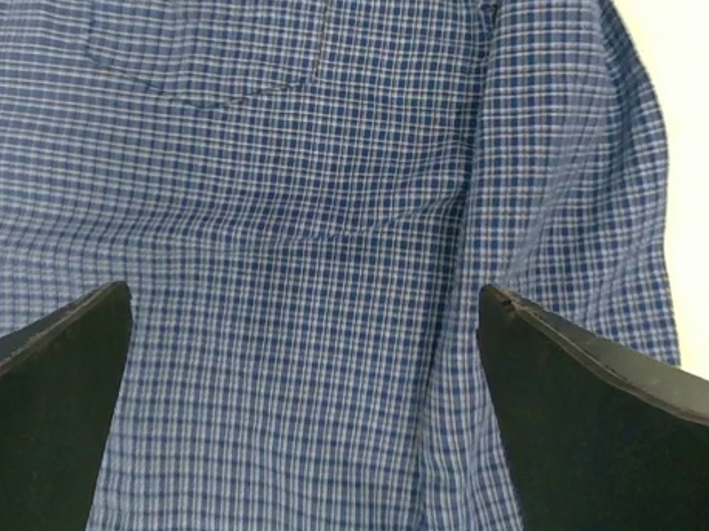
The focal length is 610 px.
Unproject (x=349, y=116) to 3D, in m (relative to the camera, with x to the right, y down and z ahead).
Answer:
(-0.003, -0.073, 0.294)

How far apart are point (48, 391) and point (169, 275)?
0.722 ft

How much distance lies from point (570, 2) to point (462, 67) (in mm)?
54

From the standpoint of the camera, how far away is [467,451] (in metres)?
0.118

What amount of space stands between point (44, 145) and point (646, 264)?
302 millimetres

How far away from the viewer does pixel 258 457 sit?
0.303 meters

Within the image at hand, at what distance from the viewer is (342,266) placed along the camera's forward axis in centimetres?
29.8

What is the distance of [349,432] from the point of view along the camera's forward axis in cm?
30.2

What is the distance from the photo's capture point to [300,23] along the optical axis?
29.1cm

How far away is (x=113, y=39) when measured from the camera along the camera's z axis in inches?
11.52

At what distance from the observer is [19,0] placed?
291mm

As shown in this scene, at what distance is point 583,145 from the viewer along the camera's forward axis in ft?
0.911

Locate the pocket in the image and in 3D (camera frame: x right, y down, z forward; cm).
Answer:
(217, 0), at (-6.9, -13.2, 28.9)

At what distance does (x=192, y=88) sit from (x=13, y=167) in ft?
0.334

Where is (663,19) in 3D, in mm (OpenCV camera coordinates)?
(149, -120, 296)
